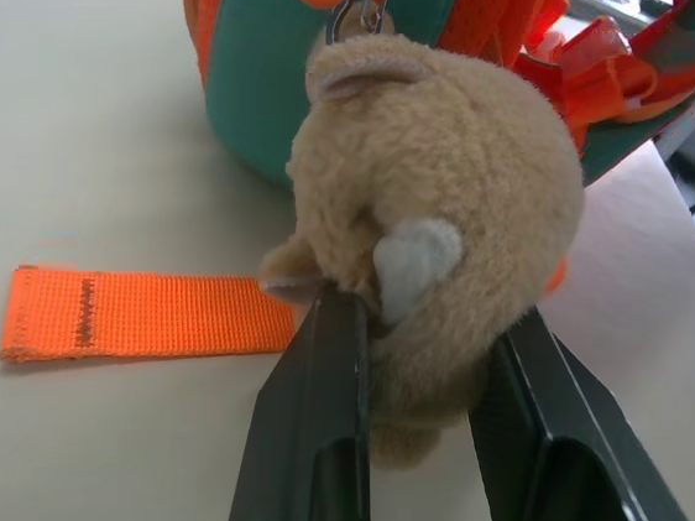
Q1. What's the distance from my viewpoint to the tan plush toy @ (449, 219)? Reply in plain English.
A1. 0.069 meters from the camera.

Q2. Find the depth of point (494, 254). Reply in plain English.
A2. Maybe 0.069 meters.

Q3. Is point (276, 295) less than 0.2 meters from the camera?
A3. Yep

